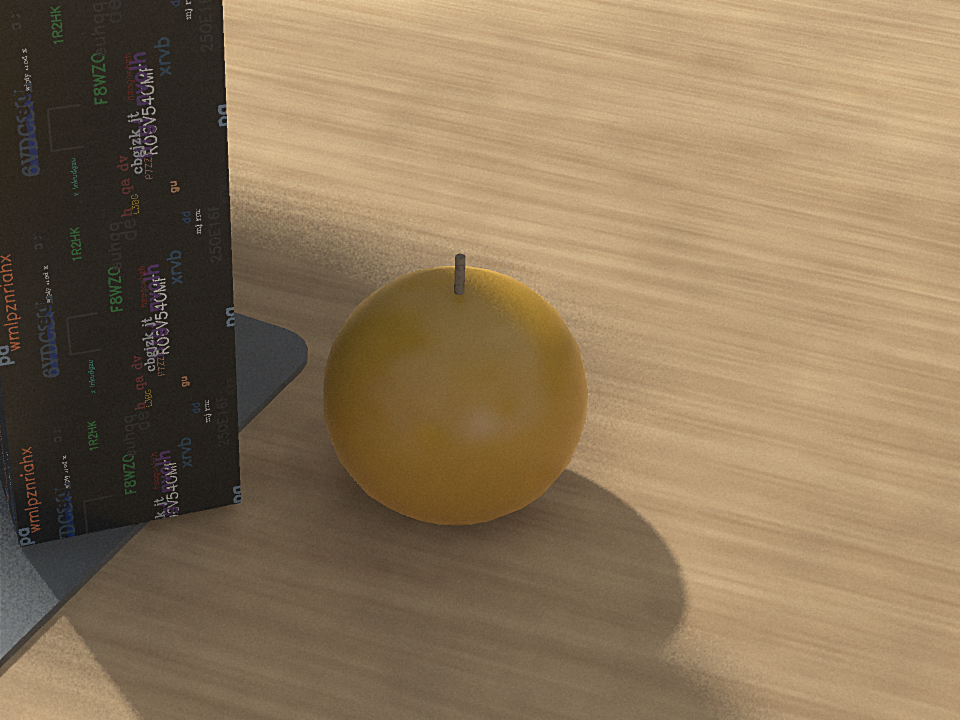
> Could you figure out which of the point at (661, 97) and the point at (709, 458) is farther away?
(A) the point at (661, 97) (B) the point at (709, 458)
(A) the point at (661, 97)
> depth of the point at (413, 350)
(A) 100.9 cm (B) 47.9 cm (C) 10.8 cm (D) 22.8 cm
(B) 47.9 cm
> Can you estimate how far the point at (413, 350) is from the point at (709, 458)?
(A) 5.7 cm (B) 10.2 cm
(B) 10.2 cm
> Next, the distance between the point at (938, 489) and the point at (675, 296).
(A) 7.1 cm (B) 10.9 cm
(B) 10.9 cm
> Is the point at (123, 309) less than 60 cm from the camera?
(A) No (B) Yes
(B) Yes
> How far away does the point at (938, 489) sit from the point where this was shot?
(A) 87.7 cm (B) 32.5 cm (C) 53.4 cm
(C) 53.4 cm
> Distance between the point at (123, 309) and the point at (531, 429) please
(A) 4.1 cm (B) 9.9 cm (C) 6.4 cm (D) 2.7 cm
(B) 9.9 cm
